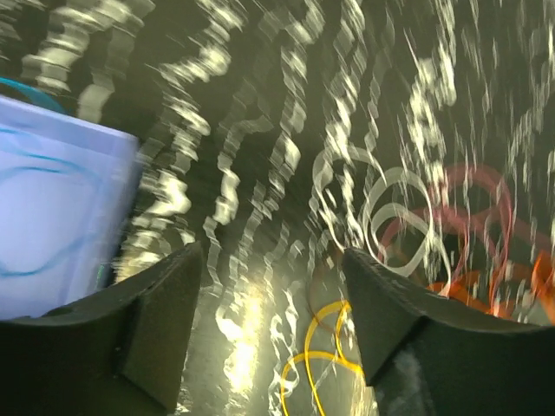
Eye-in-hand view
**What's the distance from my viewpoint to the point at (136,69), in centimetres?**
32.4

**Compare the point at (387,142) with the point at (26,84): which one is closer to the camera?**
point at (26,84)

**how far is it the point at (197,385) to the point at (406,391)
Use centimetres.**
27.7

